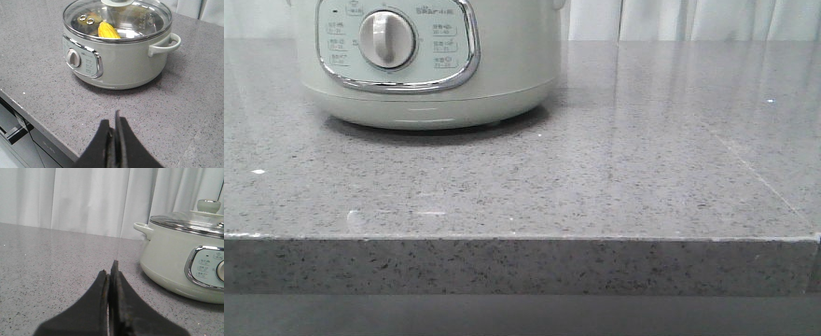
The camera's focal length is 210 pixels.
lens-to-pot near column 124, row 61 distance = 39.6 cm
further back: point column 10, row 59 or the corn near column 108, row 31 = point column 10, row 59
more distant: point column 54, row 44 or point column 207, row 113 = point column 54, row 44
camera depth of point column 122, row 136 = 9.2 cm
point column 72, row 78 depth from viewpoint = 50.4 cm
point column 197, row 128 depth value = 39.9 cm
